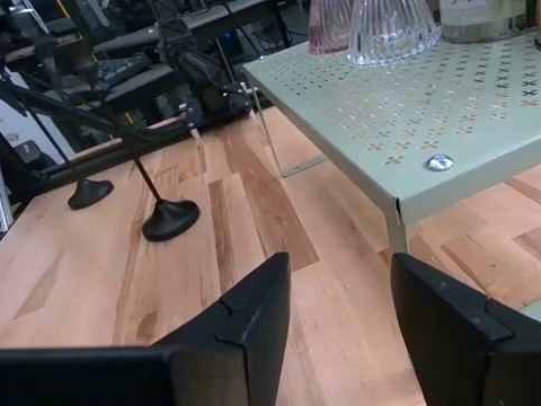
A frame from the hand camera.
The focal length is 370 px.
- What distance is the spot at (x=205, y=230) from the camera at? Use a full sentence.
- The depth of the spot at (x=205, y=230) is 41.0cm.
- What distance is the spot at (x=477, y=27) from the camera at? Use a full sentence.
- The depth of the spot at (x=477, y=27) is 21.6cm.
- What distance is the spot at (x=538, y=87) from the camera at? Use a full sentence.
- The depth of the spot at (x=538, y=87) is 14.9cm.
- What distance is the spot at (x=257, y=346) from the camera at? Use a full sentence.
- The depth of the spot at (x=257, y=346) is 6.6cm.
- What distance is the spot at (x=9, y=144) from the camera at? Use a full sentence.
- The depth of the spot at (x=9, y=144) is 65.8cm.
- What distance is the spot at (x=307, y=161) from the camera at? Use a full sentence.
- The depth of the spot at (x=307, y=161) is 46.4cm.
